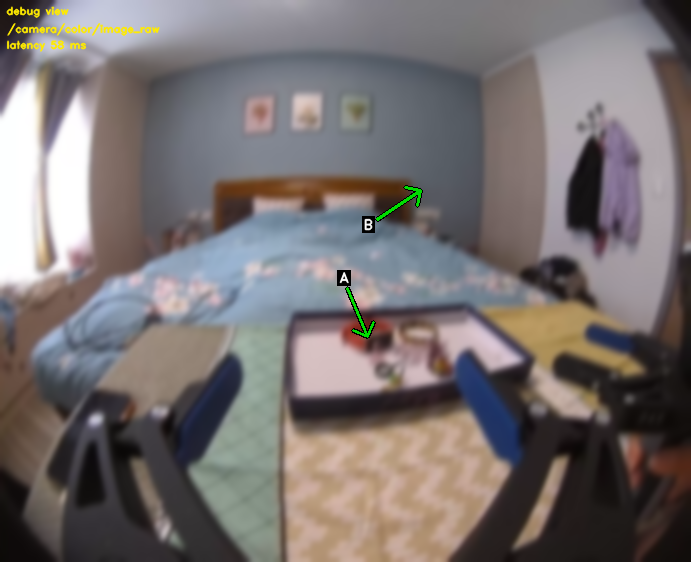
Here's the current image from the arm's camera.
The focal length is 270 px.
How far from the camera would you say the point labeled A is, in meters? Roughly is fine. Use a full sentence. Judging by eye, the point labeled A is 0.34 m from the camera.
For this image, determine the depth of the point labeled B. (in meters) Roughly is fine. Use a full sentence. The z-distance from the camera to the point labeled B is 2.43 m.
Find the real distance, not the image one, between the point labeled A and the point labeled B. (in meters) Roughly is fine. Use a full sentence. The point labeled A and the point labeled B sit about 2.38 m from each other.
